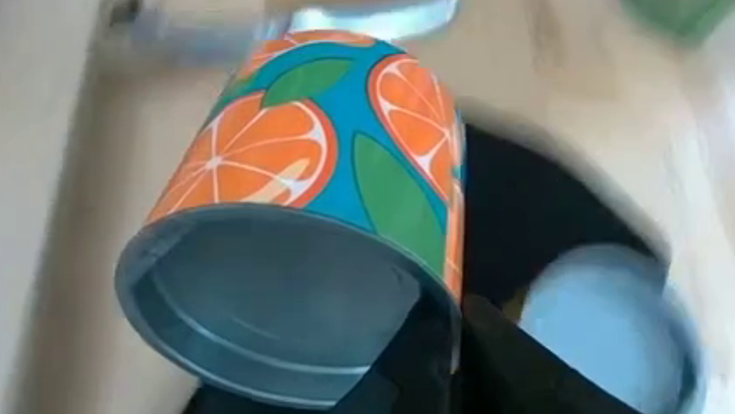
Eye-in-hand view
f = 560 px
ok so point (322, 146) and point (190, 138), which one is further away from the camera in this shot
Point (190, 138) is the more distant one.
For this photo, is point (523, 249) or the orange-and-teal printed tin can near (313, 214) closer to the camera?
Looks like the orange-and-teal printed tin can near (313, 214).
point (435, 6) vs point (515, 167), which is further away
Farther: point (435, 6)
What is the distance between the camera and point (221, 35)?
Depth: 25.1 centimetres.
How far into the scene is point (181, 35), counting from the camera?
Approximately 24.8 centimetres.
